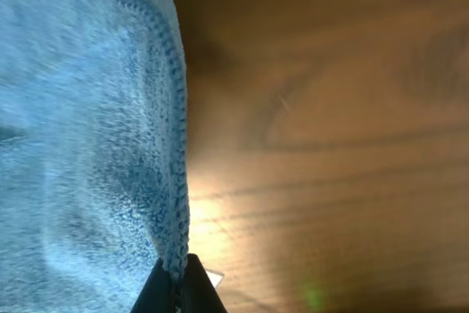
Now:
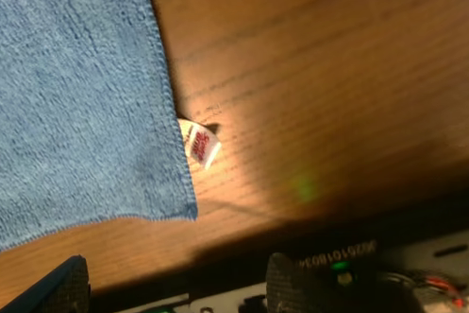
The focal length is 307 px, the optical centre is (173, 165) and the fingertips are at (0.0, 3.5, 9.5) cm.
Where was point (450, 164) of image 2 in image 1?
[434, 309]
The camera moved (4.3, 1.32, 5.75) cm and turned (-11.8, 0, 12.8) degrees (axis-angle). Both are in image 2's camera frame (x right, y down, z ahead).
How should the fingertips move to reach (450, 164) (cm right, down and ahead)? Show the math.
In image 1: (434, 309)
Lens distortion: small, but the point shifts too little to triangulate reliably
Depth by eye: about 16.6 cm
Right of the camera: about 15.2 cm
Down from the camera: about -0.1 cm
Offset = (right, down, depth) - fingertips = (15.2, -0.1, 16.6) - (0.0, 3.5, 9.5) = (15.2, -3.6, 7.1) cm
Is that point where the fingertips would close? no
